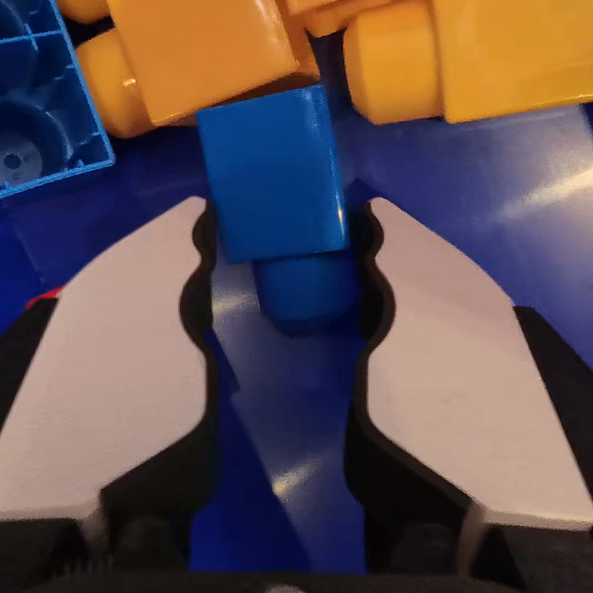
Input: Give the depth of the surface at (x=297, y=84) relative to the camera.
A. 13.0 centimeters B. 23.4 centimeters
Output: A.
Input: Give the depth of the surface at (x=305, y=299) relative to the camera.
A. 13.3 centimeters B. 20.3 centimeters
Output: A.
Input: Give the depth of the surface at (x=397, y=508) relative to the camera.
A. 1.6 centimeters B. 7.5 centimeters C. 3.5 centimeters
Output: B.
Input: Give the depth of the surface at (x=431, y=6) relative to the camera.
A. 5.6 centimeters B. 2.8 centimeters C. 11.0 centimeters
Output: C.
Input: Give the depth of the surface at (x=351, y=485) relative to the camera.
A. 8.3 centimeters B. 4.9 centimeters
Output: A.
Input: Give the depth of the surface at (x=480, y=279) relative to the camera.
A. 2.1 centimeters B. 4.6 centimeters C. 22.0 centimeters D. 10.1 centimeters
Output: D.
